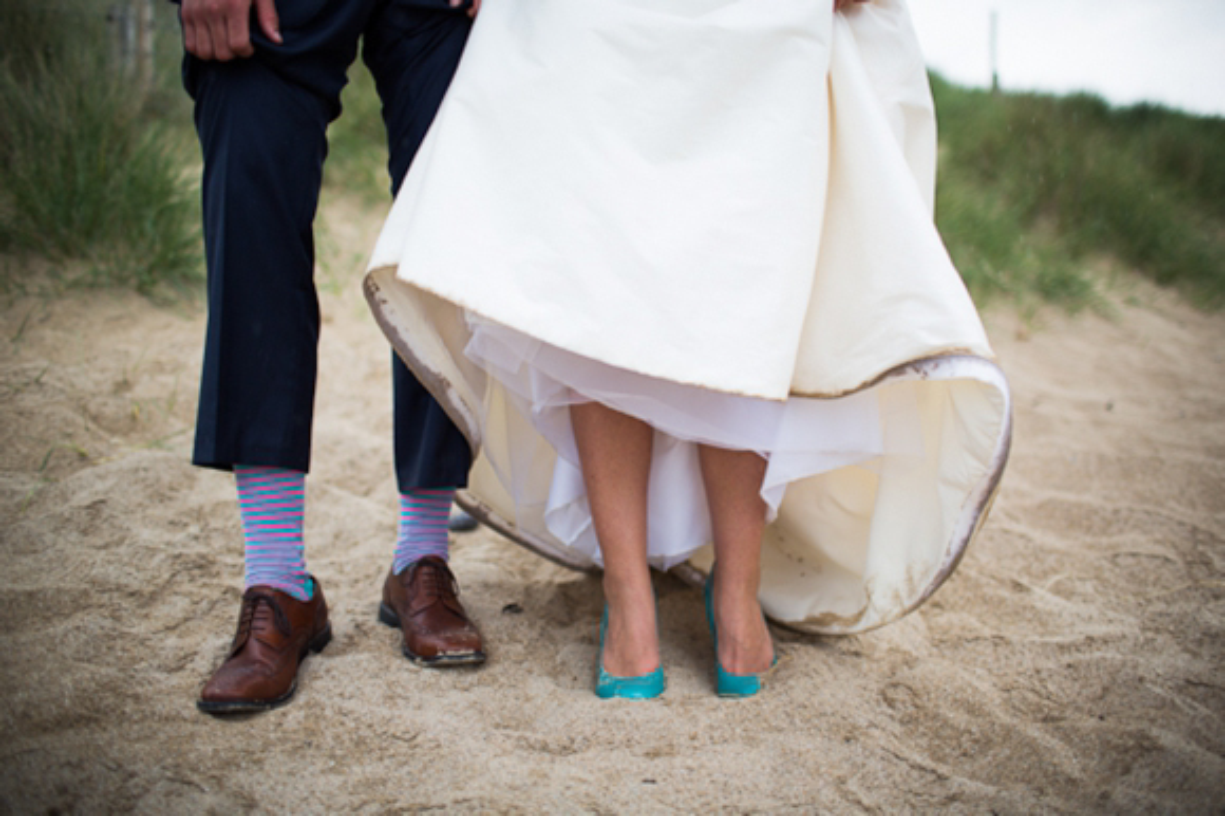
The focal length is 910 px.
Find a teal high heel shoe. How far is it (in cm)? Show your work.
Location: (721, 673)
Opposite edges: (706, 578), (744, 696)
Size in the image = sqrt((744 - 706)^2 + (696 - 578)^2) = 124 px
True size: about 17.8 cm
Depth = focal length * true size / size in the image = 910 * 17.8 / 124 = 130.6 cm
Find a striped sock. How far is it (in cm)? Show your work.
Location: (275, 527)
Opposite edges: (265, 468), (288, 592)
Size in the image = sqrt((288 - 265)^2 + (592 - 468)^2) = 126 px
True size: about 17.9 cm
Depth = focal length * true size / size in the image = 910 * 17.9 / 126 = 129.3 cm
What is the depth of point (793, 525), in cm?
151.7
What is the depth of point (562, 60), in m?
1.18
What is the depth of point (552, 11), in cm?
120.4
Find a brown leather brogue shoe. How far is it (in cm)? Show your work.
Location: (267, 652)
Opposite edges: (218, 713), (317, 582)
Size in the image = sqrt((317 - 218)^2 + (713 - 582)^2) = 164 px
True size: about 22.1 cm
Depth = focal length * true size / size in the image = 910 * 22.1 / 164 = 122.6 cm
